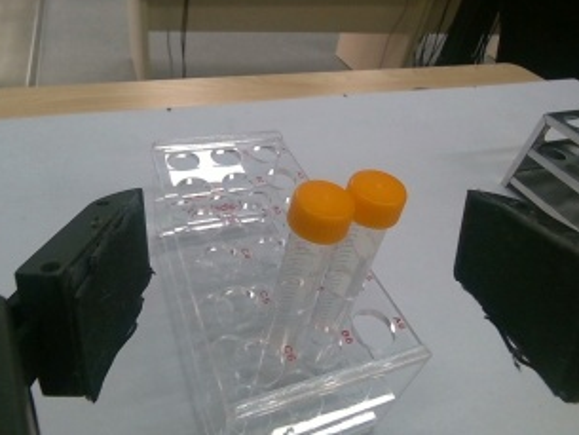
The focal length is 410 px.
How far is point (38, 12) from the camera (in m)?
2.449
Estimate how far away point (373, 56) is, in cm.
190.9
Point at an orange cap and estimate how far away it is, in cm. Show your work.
Location: (323, 208)
Edges: (290, 202), (350, 221)
Size in pixels = √((350 - 290)² + (221 - 202)²) = 63 px
Physical size ≈ 2.0 cm
Distance from the camera = focal length · physical size / size in pixels = 410 · 2.0 / 63 = 13.0 cm
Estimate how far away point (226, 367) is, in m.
0.145
